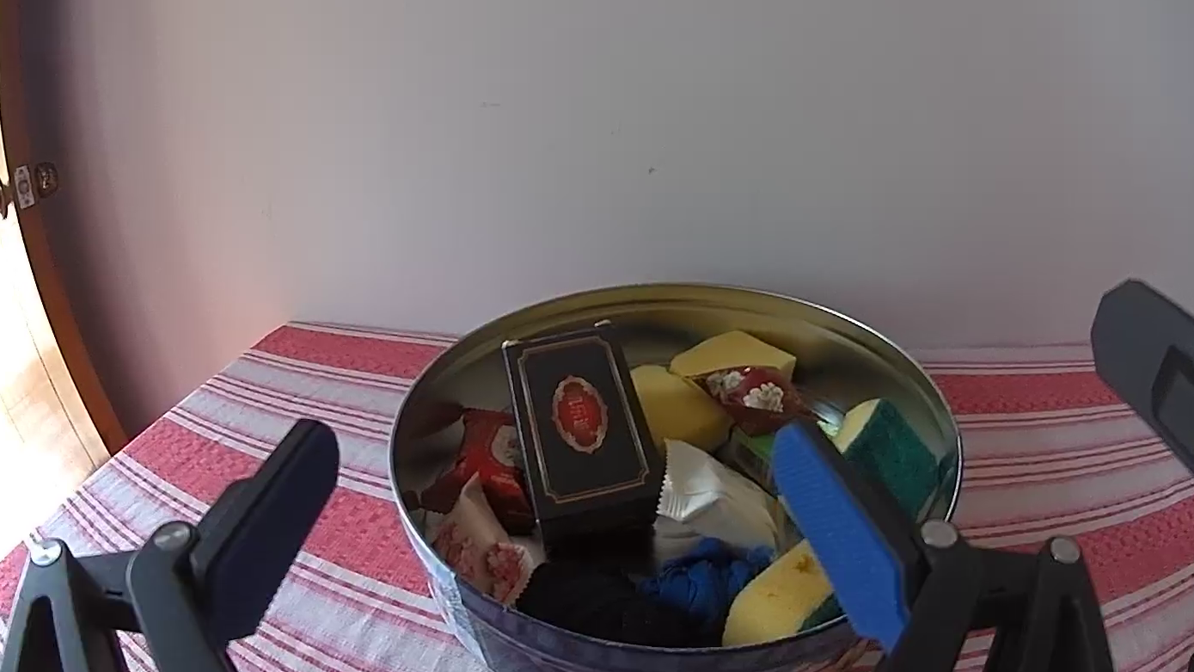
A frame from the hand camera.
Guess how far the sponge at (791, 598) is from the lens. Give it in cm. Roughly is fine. 13
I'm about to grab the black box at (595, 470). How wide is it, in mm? 53
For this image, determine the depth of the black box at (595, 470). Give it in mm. 203
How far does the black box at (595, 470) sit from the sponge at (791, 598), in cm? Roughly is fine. 10
